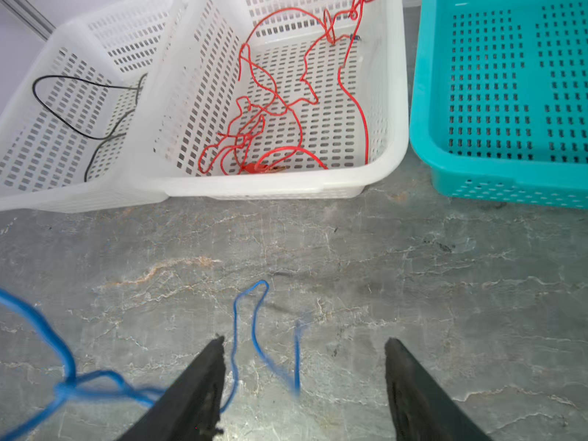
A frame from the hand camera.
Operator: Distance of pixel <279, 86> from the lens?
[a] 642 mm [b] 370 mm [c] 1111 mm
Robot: b
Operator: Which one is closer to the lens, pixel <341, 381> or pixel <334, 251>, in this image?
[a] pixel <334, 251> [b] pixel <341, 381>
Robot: b
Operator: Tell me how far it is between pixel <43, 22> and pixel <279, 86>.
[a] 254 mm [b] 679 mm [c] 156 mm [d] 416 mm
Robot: b
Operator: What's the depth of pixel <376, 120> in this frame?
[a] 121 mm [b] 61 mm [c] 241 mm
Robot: c
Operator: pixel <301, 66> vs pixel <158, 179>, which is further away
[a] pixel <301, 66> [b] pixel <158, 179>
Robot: a
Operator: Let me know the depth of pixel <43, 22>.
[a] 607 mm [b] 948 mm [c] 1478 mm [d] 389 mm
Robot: a
